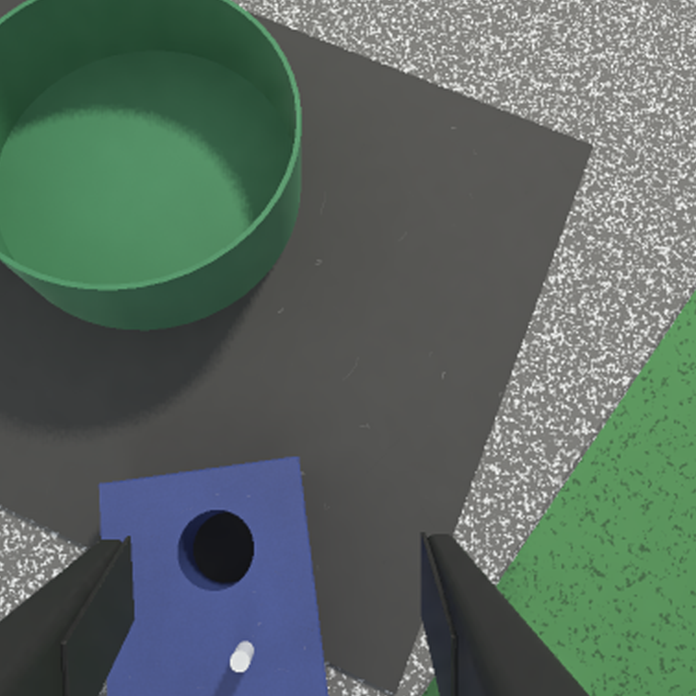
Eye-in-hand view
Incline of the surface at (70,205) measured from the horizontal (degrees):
0
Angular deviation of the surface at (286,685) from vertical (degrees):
90
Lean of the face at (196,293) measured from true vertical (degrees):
1
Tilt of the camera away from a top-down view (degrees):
14
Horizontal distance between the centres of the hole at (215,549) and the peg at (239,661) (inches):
1
